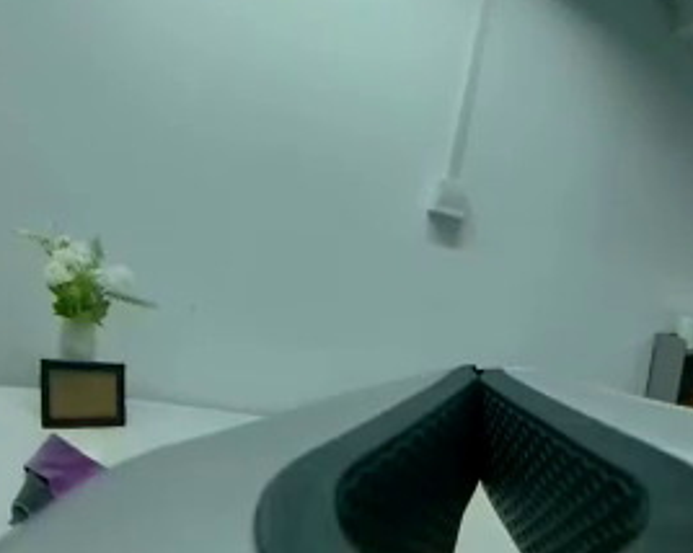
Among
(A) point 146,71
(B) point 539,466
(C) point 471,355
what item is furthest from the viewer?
(C) point 471,355

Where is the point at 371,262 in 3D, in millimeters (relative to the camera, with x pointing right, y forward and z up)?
(57, 944, 33)

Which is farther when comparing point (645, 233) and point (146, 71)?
point (645, 233)

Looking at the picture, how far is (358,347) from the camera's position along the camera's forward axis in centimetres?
96.6

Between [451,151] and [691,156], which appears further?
[691,156]

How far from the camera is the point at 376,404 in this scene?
0.098 meters

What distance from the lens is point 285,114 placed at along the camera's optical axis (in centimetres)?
85.4

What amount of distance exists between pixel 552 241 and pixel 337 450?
1149 millimetres

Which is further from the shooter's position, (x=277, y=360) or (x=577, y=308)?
(x=577, y=308)

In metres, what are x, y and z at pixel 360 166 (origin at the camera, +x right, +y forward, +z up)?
(0.027, 0.905, 0.256)

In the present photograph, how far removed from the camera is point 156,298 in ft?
2.828

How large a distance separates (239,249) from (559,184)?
904 mm

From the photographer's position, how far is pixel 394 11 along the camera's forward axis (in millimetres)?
856

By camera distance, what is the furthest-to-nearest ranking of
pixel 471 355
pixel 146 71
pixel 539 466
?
pixel 471 355 > pixel 146 71 > pixel 539 466

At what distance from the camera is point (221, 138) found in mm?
836

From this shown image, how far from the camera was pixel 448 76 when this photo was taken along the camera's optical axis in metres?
0.910

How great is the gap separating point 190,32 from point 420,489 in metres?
0.979

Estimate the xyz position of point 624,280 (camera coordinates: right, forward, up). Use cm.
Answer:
(94.5, 113.9, -5.6)

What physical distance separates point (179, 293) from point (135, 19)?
23.83 inches

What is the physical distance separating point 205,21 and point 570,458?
1004mm

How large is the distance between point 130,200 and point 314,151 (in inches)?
16.11

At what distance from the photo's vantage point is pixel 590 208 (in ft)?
3.493

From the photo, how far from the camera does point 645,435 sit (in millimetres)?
63
